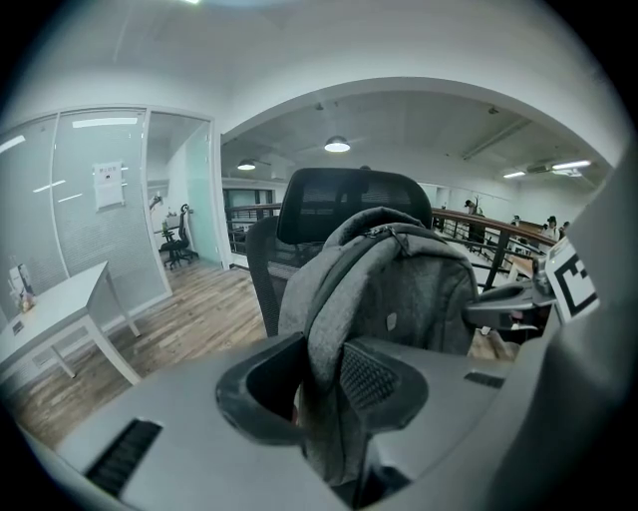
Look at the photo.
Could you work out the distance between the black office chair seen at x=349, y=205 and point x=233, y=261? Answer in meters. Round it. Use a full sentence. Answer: Between the black office chair seen at x=349, y=205 and point x=233, y=261, the distance is 2.69 m.
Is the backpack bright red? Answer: No, the backpack is grey.
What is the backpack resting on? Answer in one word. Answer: Chair
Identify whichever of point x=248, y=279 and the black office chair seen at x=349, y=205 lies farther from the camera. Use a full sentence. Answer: Comparing the black office chair seen at x=349, y=205 and point x=248, y=279, the more distant object is point x=248, y=279.
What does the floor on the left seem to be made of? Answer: The floor seems to be made of wood planks.
